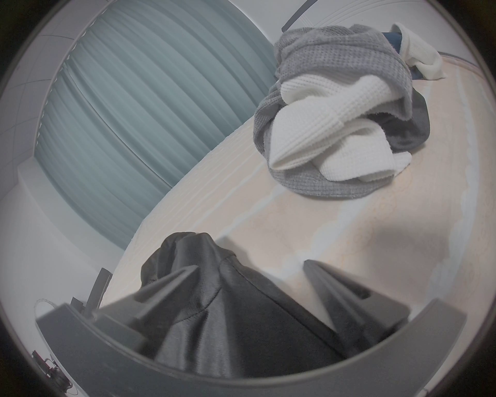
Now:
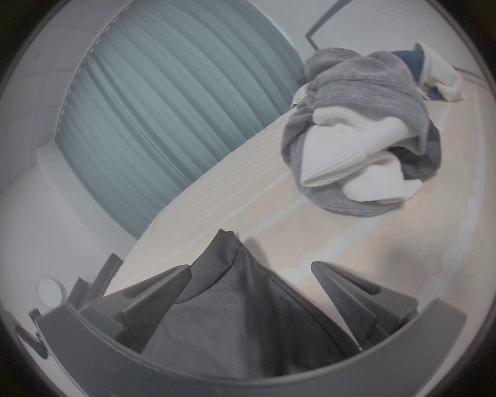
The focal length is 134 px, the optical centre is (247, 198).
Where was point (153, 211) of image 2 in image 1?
[138, 219]
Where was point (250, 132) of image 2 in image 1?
[230, 129]
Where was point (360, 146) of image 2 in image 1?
[333, 111]
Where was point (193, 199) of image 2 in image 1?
[174, 203]
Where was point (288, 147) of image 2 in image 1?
[261, 134]
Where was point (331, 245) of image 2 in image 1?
[313, 236]
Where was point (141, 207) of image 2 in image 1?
[126, 216]
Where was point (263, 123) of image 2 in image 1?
[242, 119]
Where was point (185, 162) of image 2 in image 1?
[166, 166]
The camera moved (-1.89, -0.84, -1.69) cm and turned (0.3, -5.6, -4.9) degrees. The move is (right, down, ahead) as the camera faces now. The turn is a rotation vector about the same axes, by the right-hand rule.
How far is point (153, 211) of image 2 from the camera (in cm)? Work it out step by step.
Match in image 1: (138, 219)
Lens distortion: too large to triangulate
Depth ≈ 158.9 cm
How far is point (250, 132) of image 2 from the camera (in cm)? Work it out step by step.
Match in image 1: (230, 129)
Lens distortion: small
With the camera's turn undone = (230, 129) rotated by (-0.3, 5.6, 4.9) degrees = (249, 130)
Disparity in y = 130 - 132 = -2 px, too small to triangulate
Depth ≈ 118.7 cm
